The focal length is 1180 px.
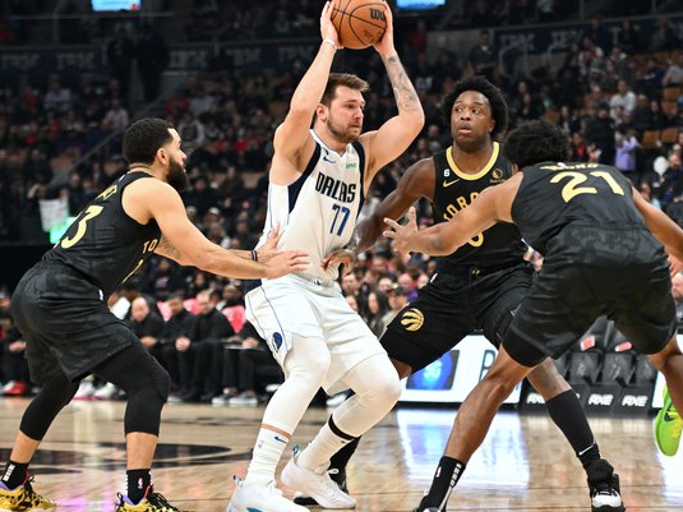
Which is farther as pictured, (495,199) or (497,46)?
(497,46)

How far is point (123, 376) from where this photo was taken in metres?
5.99

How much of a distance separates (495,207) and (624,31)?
1887 cm

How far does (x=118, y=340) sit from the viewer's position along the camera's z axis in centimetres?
600

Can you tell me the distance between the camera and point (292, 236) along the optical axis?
6.38 metres

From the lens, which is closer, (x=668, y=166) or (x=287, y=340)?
(x=287, y=340)

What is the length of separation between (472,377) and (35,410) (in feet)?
27.3

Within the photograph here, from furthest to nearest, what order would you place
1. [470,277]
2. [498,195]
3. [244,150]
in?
[244,150] > [470,277] > [498,195]

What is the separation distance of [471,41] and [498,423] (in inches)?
635

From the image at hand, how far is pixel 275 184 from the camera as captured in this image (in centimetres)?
642

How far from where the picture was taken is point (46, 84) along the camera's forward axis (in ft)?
96.3

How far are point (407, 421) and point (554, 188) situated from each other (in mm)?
7408

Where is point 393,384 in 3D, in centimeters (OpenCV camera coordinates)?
(28, 70, 642)

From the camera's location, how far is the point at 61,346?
19.9 ft

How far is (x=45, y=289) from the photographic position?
6087 millimetres

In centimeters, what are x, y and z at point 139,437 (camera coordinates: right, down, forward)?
(-99, 89, 585)

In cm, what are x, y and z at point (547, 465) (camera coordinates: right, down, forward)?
(148, 151, 850)

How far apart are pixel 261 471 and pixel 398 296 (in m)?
8.82

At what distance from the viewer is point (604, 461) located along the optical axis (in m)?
6.35

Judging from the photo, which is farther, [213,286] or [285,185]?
[213,286]

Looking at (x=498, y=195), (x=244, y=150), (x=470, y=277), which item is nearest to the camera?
(x=498, y=195)

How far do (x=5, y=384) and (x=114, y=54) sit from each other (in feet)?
42.0

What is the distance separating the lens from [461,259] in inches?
278
